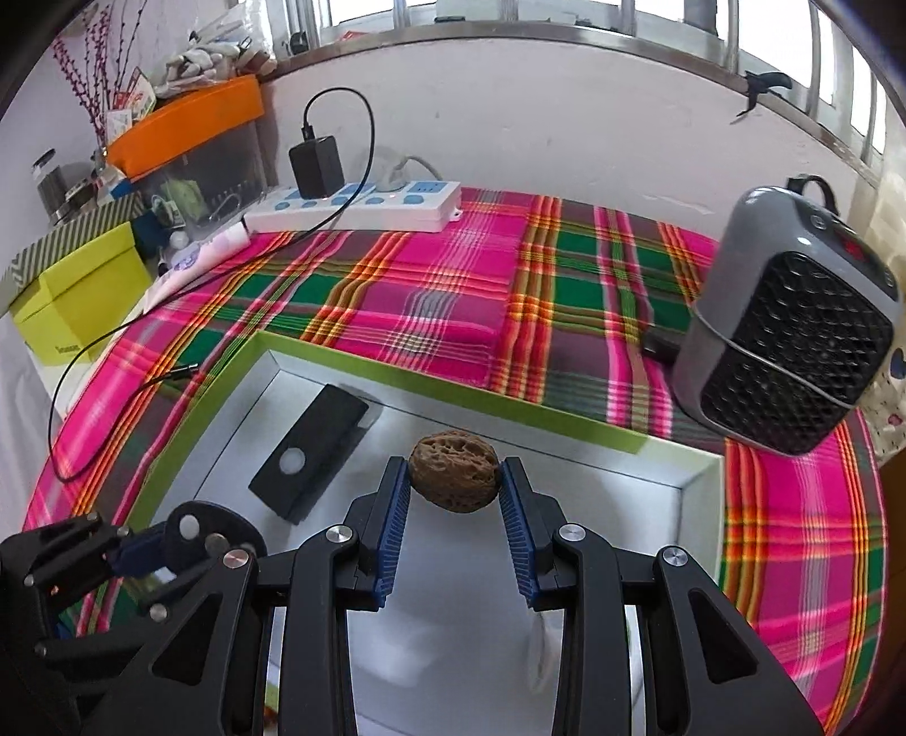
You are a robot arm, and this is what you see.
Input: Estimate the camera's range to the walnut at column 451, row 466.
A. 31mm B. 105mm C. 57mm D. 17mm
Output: B
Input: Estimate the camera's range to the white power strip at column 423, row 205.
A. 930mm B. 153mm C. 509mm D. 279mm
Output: D
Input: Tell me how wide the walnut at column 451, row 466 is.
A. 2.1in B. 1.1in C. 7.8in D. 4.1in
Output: B
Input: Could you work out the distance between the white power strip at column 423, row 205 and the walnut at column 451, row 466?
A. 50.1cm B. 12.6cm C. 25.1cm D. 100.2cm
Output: C
